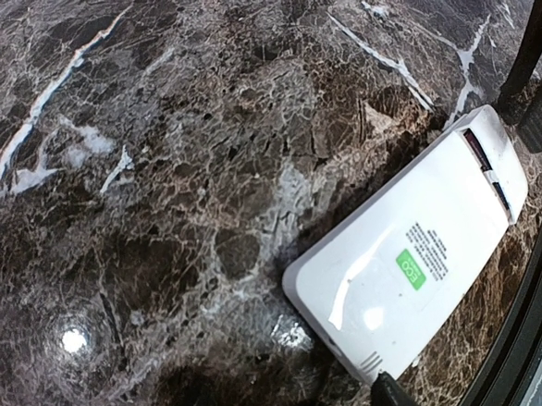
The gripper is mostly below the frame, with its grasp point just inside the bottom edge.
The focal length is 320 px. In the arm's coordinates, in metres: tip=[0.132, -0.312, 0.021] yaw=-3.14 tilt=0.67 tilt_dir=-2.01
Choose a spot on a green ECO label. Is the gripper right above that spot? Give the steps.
Green ECO label: pixel (405, 261)
Spot straight below the gripper: (284, 381)
Gap right in the image ≈ 0.038 m
Gap up in the image ≈ 0.042 m
Image right, in the arm's axes = (cos(yaw), sin(yaw)) = (cos(-3.14), sin(-3.14)) = (-1.000, -0.002)
Image up, in the arm's axes = (-sin(yaw), cos(yaw)) = (0.002, -1.000)
Move = gap right · image right + gap up · image up = 0.038 · (-1.000, -0.002) + 0.042 · (0.002, -1.000) = (-0.038, -0.042) m
Goal = tip + move = (0.132, -0.312) + (-0.038, -0.042) = (0.094, -0.354) m
Length of the move = √((-0.038)² + (-0.042)²) = 0.057 m
Lined up (within 0.02 m)? 0.057 ≥ 0.02, so no
